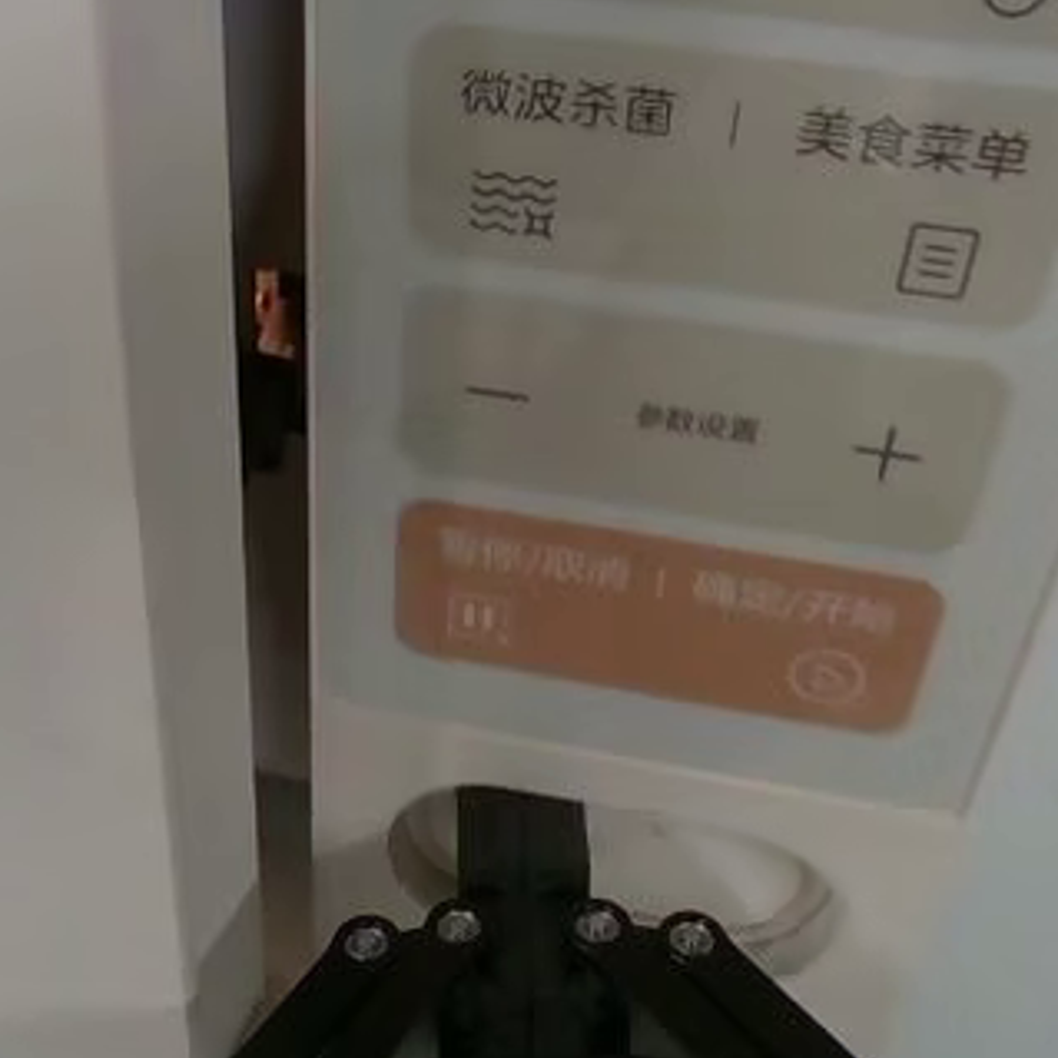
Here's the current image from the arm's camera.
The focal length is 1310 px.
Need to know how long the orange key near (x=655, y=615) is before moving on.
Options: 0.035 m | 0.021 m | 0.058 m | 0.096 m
0.058 m
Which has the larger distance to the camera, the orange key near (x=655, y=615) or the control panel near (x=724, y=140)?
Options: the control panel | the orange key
the orange key
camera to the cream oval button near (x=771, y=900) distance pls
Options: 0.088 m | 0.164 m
0.164 m
